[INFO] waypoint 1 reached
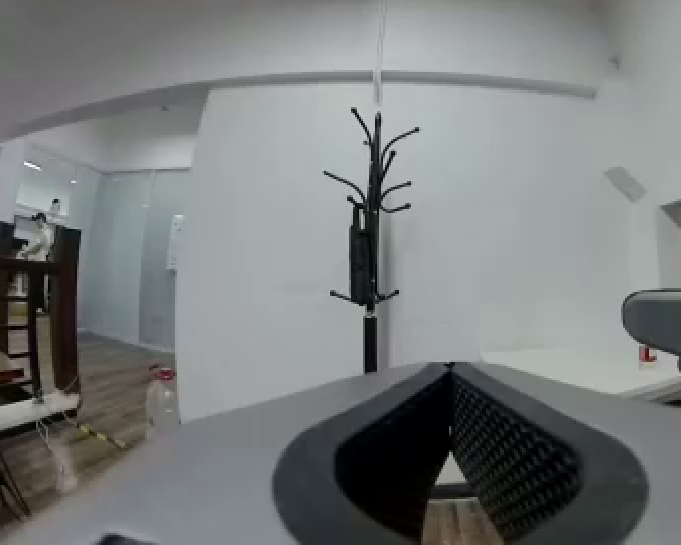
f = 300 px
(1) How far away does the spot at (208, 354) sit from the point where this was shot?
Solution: It's roughly 1.70 metres from the lens.
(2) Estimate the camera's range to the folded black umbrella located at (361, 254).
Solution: 1.12 metres from the camera.
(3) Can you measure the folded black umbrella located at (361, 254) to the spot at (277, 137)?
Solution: About 1.00 metres apart.
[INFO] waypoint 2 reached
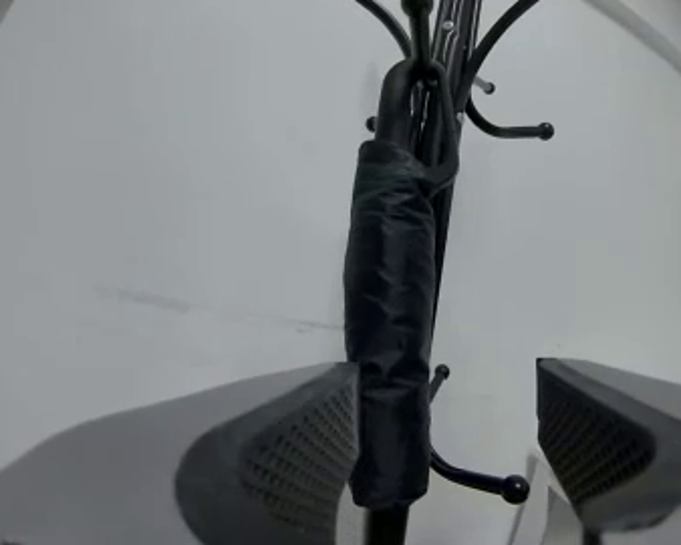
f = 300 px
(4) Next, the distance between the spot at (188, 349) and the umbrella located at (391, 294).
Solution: approx 0.52 metres
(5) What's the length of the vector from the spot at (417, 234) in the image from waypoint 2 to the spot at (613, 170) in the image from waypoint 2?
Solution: About 0.87 metres, straight-line.
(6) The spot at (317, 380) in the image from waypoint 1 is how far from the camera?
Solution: It's roughly 1.54 metres from the lens.
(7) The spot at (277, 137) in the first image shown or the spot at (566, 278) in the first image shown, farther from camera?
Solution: The spot at (277, 137) in the first image shown, by depth.
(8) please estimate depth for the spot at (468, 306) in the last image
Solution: Around 0.61 metres.
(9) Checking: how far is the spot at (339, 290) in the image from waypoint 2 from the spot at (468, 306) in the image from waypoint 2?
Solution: Best guess: 0.27 metres.
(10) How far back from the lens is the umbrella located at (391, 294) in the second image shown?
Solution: The depth is 0.20 metres.
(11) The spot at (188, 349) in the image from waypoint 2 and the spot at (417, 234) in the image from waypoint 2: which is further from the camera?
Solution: I'd go with the spot at (188, 349) in the image from waypoint 2.
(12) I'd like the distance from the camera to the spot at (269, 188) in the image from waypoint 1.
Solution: It's roughly 1.67 metres from the lens.
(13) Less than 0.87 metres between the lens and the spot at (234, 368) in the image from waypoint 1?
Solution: No.
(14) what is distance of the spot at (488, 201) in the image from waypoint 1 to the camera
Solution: The spot at (488, 201) in the image from waypoint 1 sits about 1.36 metres away.
